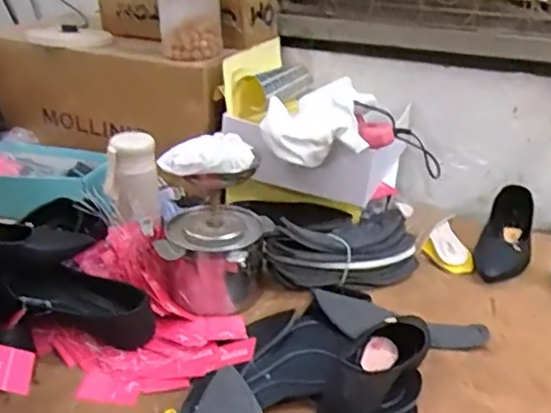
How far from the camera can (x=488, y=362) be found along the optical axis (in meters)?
0.83

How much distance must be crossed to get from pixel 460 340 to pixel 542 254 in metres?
0.33

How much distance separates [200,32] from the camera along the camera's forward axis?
1.10m

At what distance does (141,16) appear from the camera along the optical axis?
1.28 meters

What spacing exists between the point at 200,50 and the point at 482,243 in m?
0.57

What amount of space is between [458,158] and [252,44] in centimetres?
44.6

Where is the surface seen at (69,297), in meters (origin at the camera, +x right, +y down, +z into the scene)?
(-0.269, 0.119, 0.840)

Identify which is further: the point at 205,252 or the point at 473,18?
the point at 473,18

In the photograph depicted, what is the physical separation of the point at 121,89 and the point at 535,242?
0.83 m

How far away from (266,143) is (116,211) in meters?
0.28

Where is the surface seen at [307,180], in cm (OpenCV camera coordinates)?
(5.3, -4.2, 105.6)

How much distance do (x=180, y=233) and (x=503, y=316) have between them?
485 millimetres

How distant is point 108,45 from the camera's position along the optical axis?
128.8cm

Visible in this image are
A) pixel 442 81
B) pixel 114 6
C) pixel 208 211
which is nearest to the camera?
pixel 208 211

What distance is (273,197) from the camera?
1.11 m

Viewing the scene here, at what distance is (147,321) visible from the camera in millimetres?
834

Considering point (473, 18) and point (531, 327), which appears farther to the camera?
point (473, 18)

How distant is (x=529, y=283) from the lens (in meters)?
1.00

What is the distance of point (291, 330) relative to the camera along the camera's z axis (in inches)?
32.65

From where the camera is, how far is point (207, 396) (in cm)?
72.4

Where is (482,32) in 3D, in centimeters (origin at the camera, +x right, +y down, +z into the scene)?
(34.7, -29.1, 108.2)

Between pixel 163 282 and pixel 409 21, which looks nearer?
pixel 163 282

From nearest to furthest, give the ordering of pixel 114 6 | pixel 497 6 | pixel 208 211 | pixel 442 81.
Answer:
pixel 208 211, pixel 497 6, pixel 442 81, pixel 114 6
